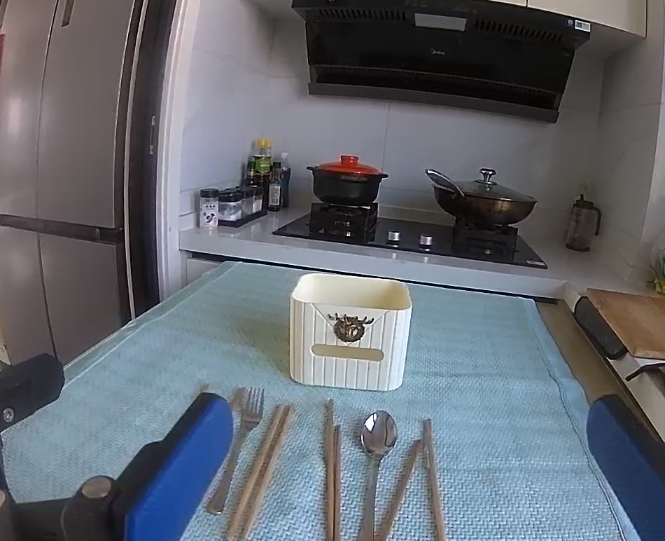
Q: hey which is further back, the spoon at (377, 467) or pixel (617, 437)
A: spoon at (377, 467)
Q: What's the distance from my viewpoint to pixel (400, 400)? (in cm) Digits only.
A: 55.5
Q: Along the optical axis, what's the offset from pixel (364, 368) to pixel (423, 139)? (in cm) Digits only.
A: 89.4
